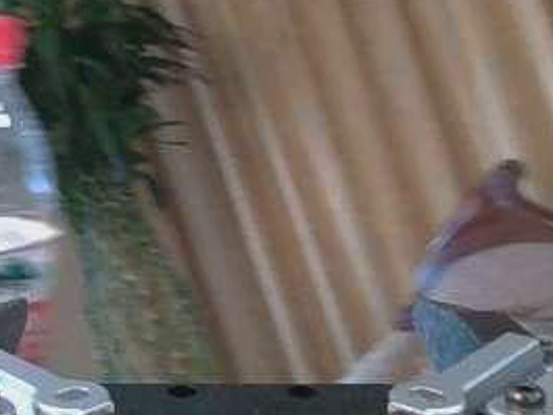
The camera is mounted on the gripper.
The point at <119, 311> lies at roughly 2.204 metres from the camera.
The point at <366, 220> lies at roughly 2.516 metres from the camera.
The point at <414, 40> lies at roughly 2.277 metres from the camera.
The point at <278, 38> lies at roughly 2.495 metres from the camera.
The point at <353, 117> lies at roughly 2.438 metres from the camera.
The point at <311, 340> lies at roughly 2.717 metres from the camera.
